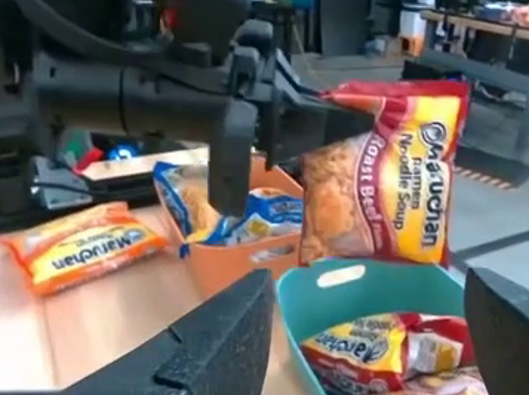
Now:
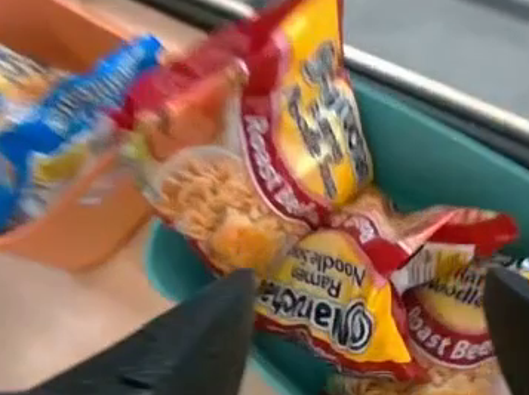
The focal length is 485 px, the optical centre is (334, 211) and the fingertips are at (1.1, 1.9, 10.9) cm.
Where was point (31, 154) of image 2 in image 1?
[255, 214]
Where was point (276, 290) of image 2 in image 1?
[334, 340]
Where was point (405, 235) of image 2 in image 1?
[425, 314]
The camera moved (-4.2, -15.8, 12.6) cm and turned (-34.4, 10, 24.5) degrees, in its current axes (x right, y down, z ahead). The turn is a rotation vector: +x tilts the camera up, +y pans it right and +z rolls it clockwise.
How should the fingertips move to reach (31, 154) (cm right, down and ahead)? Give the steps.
In image 1: (255, 214)
Lens distortion: small
With the camera's turn undone = (255, 214) rotated by (34.4, -10, -24.5) degrees = (80, -48)
Shift in y = -48 - 154 = -202 px
Pixels from centre = -48 - 211 = -259 px
Depth = (focal length · move down - pixels from centre · move ahead) / shift = (485 · (-15.8) - (-259) · 12.6) / (-202) = (-7663 - (-3263.4)) / (-202) = -4399.6 / (-202) = 21.8 cm
Right of the camera ≈ -13.8 cm
Down from the camera ≈ -2.6 cm
From the fingertips = (right, down, depth) - fingertips = (-13.8, -2.6, 21.8) - (1.1, 1.9, 10.9) = (-14.9, -4.5, 10.9) cm
Is that point where the fingertips would close? no
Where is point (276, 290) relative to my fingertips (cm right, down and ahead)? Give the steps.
In image 1: (334, 340)
Lens distortion: small
With the camera's turn undone = (334, 340) rotated by (34.4, -10, -24.5) degrees = (238, 55)
Shift in y = 55 - 290 = -235 px
Pixels from centre = 55 - 211 = -156 px
Depth = (focal length · move down - pixels from centre · move ahead) / shift = (485 · (-15.8) - (-156) · 12.6) / (-235) = (-7663 - (-1965.6)) / (-235) = -5697.4 / (-235) = 24.2 cm
Right of the camera = (x - centre x) · depth / focal length = (276 - 334) · 24.2 / 485 = -2.9 cm
Down from the camera = (y - centre y) · depth / focal length = (290 - 211) · 24.2 / 485 = 3.9 cm
From the fingertips = (right, down, depth) - fingertips = (-2.9, 3.9, 24.2) - (1.1, 1.9, 10.9) = (-4.0, 2.0, 13.3) cm
Is that point where the fingertips would close? no
